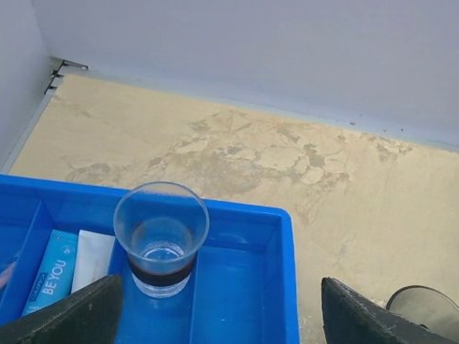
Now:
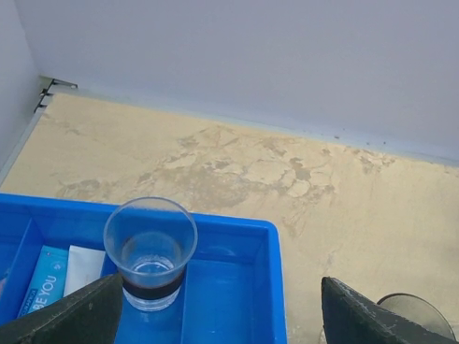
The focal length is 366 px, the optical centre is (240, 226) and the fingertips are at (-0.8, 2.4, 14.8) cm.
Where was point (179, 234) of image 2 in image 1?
[190, 220]
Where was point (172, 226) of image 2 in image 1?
[183, 212]
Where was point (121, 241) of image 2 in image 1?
[132, 226]
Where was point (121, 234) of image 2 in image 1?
[132, 219]
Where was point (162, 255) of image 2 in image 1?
[172, 241]
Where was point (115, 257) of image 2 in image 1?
[125, 242]
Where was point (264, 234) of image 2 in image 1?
[276, 221]
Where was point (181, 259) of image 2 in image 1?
[192, 246]
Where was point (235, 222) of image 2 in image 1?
[247, 209]
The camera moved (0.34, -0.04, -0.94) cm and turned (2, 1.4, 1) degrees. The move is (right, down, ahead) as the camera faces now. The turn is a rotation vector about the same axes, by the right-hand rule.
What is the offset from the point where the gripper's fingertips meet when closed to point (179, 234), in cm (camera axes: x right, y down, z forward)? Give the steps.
Match in image 1: (190, 220)
Lens distortion: small
With the camera's turn undone = (190, 220) rotated by (-2, -1.4, -1) degrees = (181, 234)
Parallax in x = 181 - 179 = 2 px, too small to triangulate
Depth by eye ≈ 36.3 cm
Right of the camera = (x - centre x) × depth / focal length = (179 - 240) × 36.3 / 366 = -6.0 cm
Down from the camera = (y - centre y) × depth / focal length = (234 - 226) × 36.3 / 366 = 0.8 cm
Offset = (right, down, depth) - fingertips = (-6.0, 0.8, 36.3) - (-0.8, 2.4, 14.8) = (-5.2, -1.6, 21.5) cm
Would closing now pinch that exact spot? no
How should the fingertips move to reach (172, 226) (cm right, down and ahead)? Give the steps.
Match in image 1: (183, 212)
Lens distortion: small
With the camera's turn undone = (183, 212) rotated by (-2, -1.4, -1) degrees = (174, 226)
Parallax in x = 174 - 172 = 2 px, too small to triangulate
Depth by eye ≈ 36.4 cm
Right of the camera = (x - centre x) × depth / focal length = (172 - 240) × 36.4 / 366 = -6.8 cm
Down from the camera = (y - centre y) × depth / focal length = (226 - 226) × 36.4 / 366 = 0.0 cm
Offset = (right, down, depth) - fingertips = (-6.8, 0.0, 36.4) - (-0.8, 2.4, 14.8) = (-6.0, -2.4, 21.6) cm
Would closing now pinch that exact spot? no
